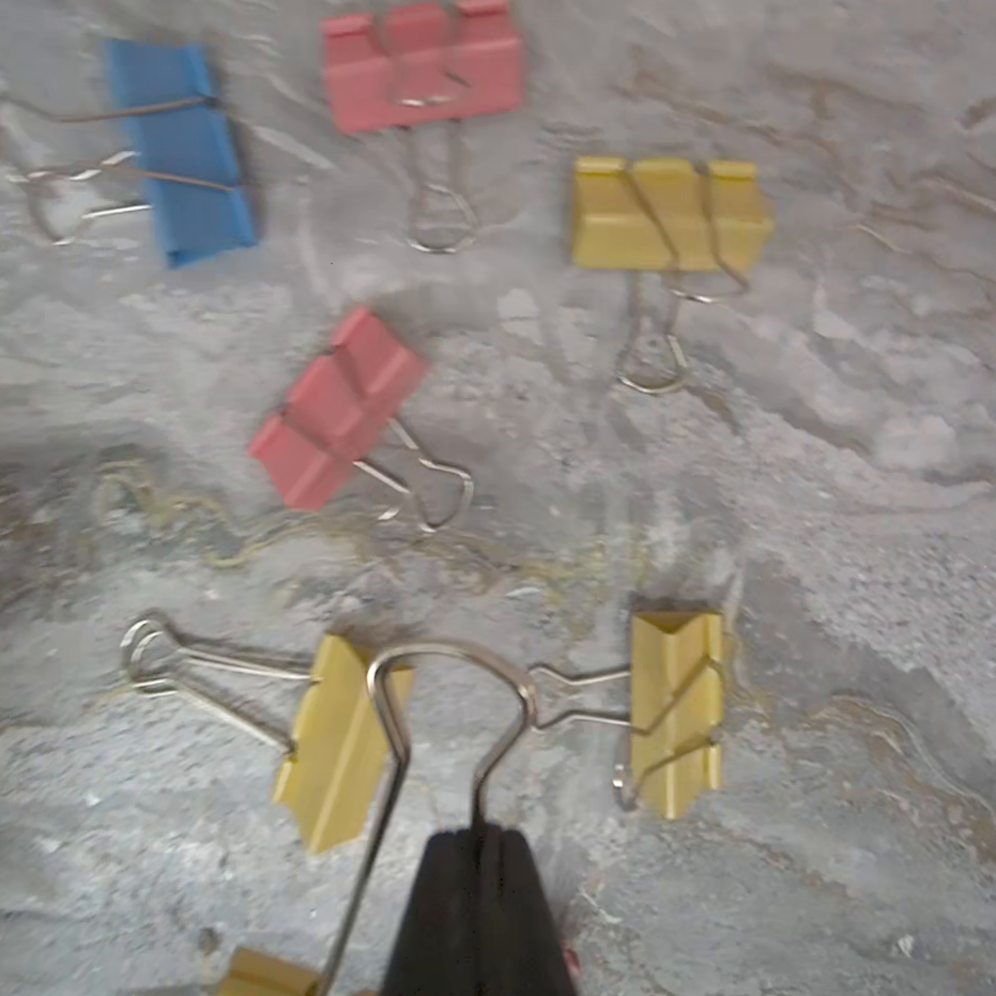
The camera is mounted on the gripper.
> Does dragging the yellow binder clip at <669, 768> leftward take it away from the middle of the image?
no
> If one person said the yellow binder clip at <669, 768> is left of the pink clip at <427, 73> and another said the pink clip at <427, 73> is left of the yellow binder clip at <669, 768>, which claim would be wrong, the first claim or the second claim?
the first claim
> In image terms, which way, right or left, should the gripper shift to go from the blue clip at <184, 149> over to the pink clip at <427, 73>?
right
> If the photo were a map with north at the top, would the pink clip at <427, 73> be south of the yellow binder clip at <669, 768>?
no
